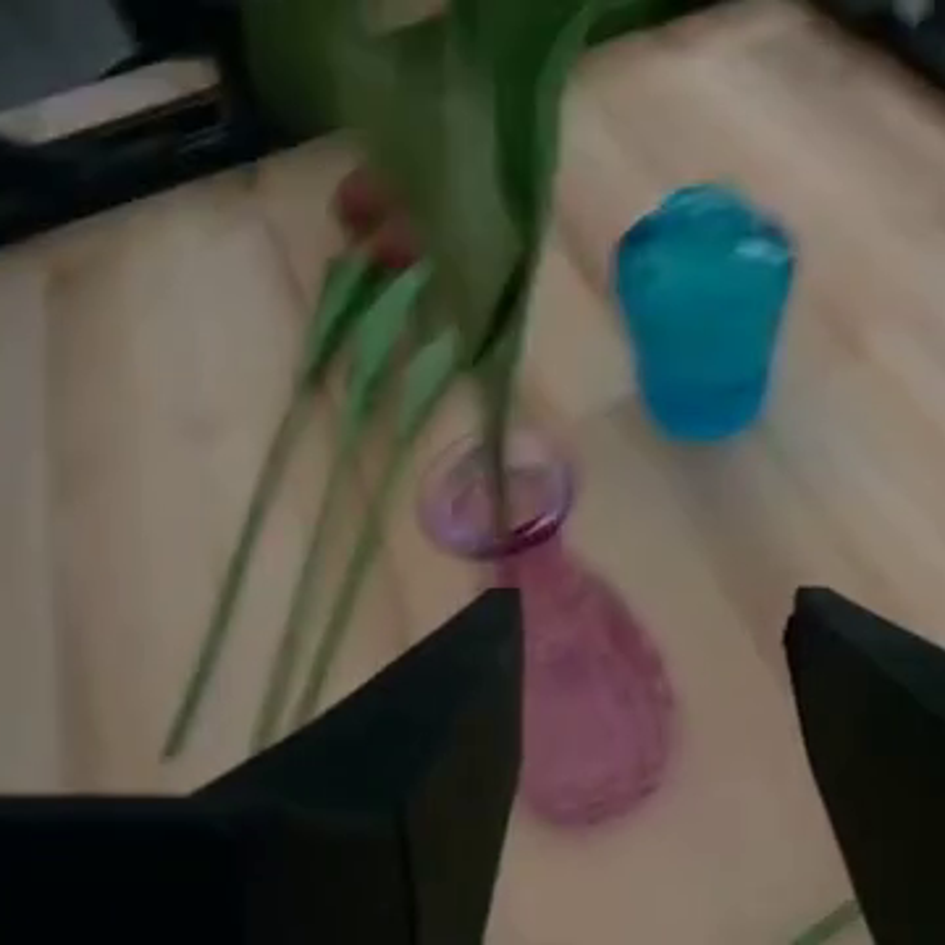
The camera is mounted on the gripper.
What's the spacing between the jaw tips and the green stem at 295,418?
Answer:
33.0 centimeters
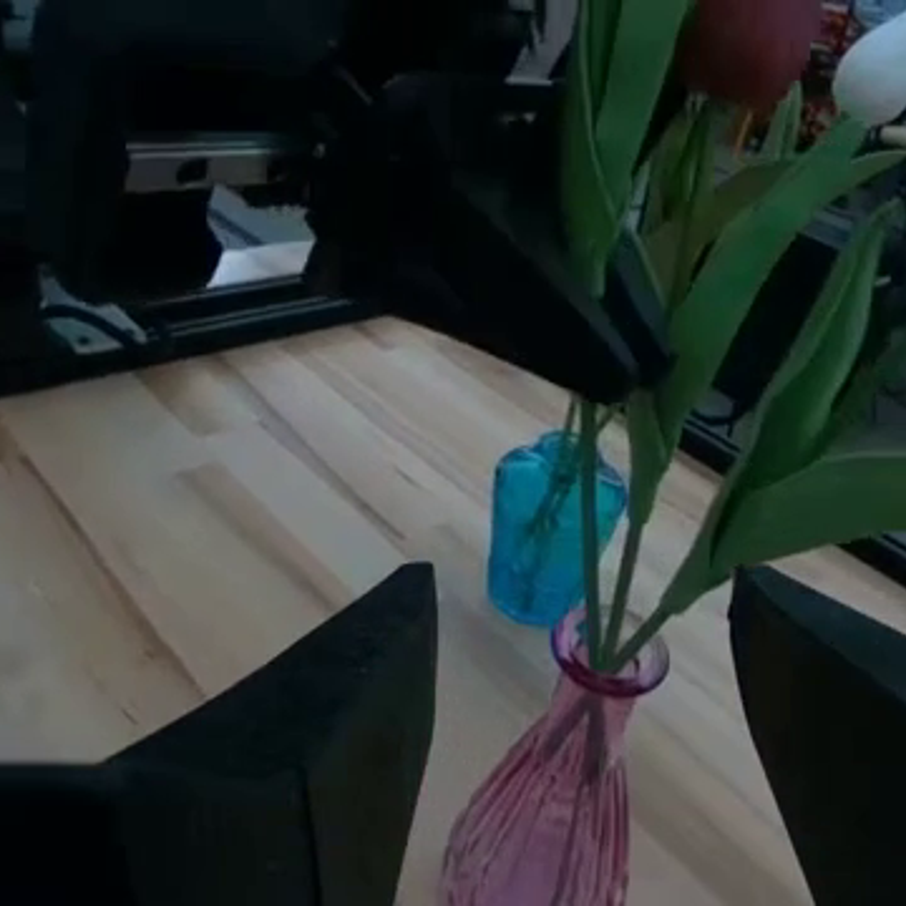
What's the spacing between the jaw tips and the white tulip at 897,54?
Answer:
31.0 centimeters
